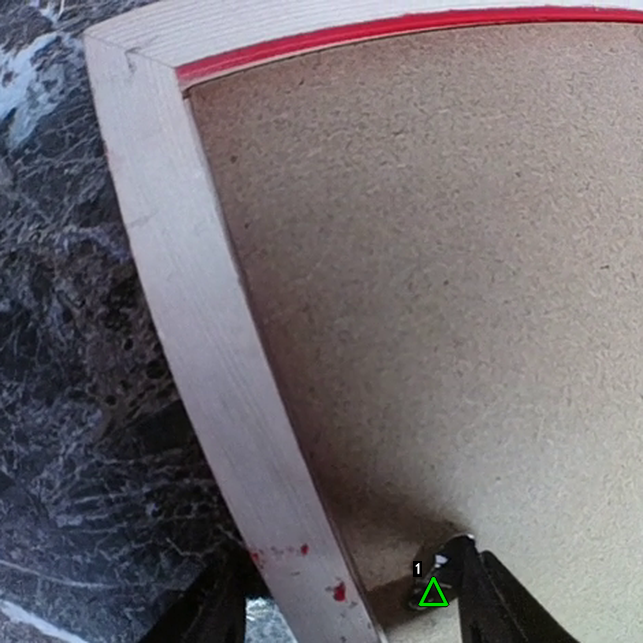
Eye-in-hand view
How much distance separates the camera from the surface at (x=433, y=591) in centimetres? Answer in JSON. {"answer_cm": 9.6}
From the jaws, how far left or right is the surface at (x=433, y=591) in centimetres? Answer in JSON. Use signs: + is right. {"right_cm": 1.9}
